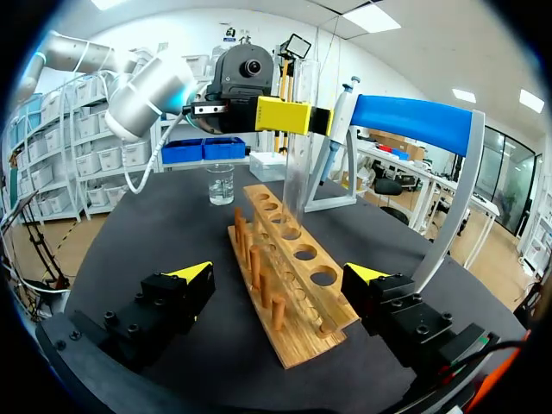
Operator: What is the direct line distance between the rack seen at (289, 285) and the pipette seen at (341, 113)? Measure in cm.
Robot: 29.3 centimetres
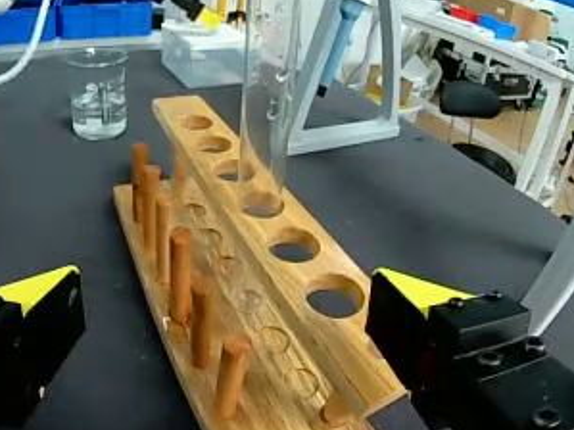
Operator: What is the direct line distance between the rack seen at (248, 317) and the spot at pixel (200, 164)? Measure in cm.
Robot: 8.8 centimetres
